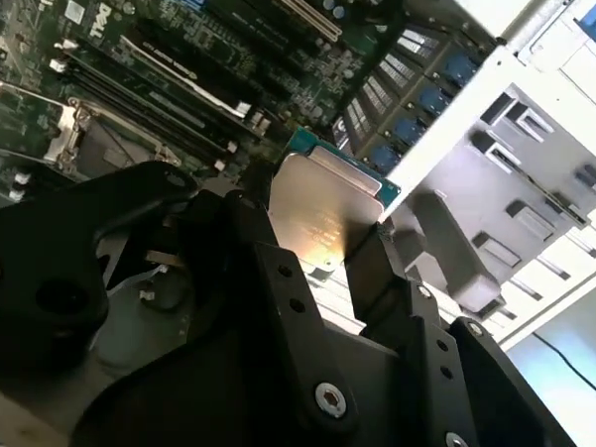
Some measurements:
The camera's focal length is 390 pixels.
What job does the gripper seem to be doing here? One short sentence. It seems to be installing or removing a processor in a desktop computer.
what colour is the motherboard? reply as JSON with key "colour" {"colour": "green"}
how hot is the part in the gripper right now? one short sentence I can't tell its temperature from a photo.
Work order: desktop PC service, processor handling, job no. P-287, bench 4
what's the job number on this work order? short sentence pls The job number is P-287.
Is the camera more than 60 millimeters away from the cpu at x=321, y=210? Yes.
